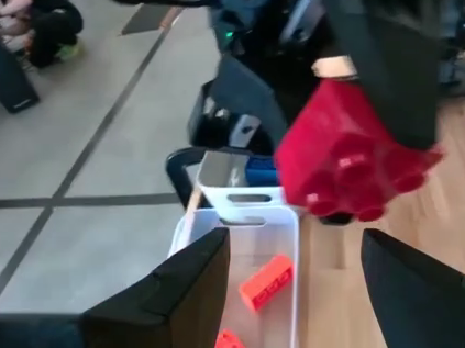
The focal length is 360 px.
1. Depth to the red block seen at (346, 168), please. Measure in cm.
Roughly 8.8 cm from the viewpoint.
2. Find the left/right offset of the red block seen at (346, 168) relative to the tips of the gripper. Measure in cm.
That's 0.9 cm right.
3. In the gripper's camera frame: up or down to point at the red block seen at (346, 168)?
Shift up.
